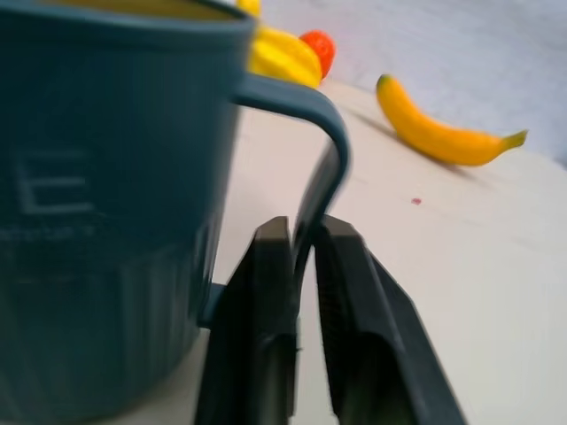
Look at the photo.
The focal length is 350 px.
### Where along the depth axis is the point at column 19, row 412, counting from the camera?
About 3.3 inches.

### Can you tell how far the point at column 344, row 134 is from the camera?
The camera is 2.8 inches from the point at column 344, row 134.

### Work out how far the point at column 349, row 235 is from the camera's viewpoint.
That's 3.0 inches.

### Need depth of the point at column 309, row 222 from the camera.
Estimated at 3.2 inches.

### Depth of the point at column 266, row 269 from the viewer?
It's roughly 2.6 inches from the lens.

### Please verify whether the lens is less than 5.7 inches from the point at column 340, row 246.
yes

